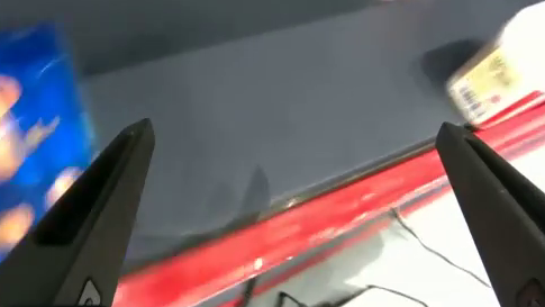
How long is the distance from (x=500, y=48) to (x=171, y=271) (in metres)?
0.279

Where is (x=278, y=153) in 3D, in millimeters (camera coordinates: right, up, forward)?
(4, 0, 276)

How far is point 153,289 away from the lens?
237mm

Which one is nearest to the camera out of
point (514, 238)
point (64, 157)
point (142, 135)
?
point (514, 238)

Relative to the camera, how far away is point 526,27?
263mm

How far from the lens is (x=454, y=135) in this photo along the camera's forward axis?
0.117 m

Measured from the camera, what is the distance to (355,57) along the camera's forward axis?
32.4 cm

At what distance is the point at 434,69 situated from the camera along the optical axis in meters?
0.334

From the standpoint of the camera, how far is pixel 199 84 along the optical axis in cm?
28.9

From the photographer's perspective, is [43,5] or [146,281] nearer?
[146,281]

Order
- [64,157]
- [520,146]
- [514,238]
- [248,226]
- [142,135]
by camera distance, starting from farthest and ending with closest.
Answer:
1. [520,146]
2. [248,226]
3. [64,157]
4. [142,135]
5. [514,238]

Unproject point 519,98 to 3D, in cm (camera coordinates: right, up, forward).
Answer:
(18.3, 4.1, 27.6)

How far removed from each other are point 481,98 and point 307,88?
142mm

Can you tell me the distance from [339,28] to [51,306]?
1.047 feet

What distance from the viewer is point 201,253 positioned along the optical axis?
0.242 metres

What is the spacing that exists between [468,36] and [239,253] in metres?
0.296

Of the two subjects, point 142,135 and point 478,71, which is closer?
point 142,135

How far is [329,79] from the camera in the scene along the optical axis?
311mm

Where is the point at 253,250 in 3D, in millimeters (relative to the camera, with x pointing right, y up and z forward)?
(-13, -67, 257)

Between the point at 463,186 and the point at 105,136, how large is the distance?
230 mm

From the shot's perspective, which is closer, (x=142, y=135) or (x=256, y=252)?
(x=142, y=135)

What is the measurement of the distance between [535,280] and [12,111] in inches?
9.42

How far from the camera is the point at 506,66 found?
27.4 centimetres
